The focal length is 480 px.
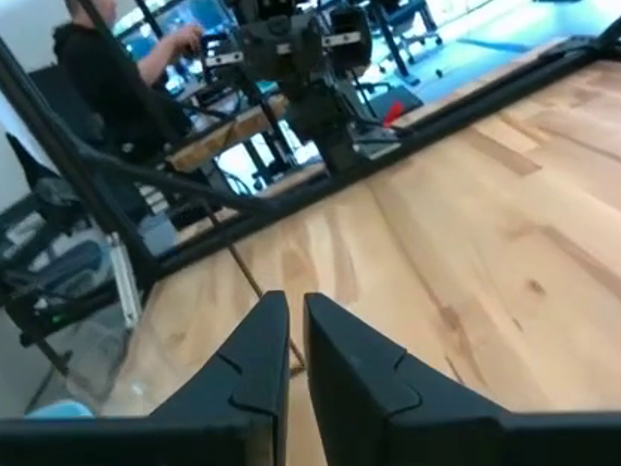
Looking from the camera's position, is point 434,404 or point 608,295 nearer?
point 434,404

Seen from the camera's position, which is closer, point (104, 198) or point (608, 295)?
point (608, 295)

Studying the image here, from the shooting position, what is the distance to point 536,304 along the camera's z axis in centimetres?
38.0

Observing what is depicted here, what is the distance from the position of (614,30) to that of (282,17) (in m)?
0.46

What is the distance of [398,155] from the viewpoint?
73.1 cm

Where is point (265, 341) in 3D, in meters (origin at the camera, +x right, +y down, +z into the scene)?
(-0.007, 0.018, 0.079)

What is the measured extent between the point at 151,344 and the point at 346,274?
0.27 meters

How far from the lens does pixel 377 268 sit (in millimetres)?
520

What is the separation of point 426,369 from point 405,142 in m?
0.68

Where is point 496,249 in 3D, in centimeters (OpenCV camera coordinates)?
(16.6, 1.5, 45.7)

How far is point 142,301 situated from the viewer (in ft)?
2.38

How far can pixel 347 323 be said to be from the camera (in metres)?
0.09

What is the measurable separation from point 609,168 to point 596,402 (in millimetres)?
268

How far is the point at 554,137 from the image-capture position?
57.7 cm

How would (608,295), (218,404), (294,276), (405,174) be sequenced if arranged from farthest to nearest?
(405,174) → (294,276) → (608,295) → (218,404)

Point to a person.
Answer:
[106,67]

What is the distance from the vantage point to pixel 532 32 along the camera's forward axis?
3.69 meters

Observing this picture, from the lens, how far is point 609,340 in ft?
1.07
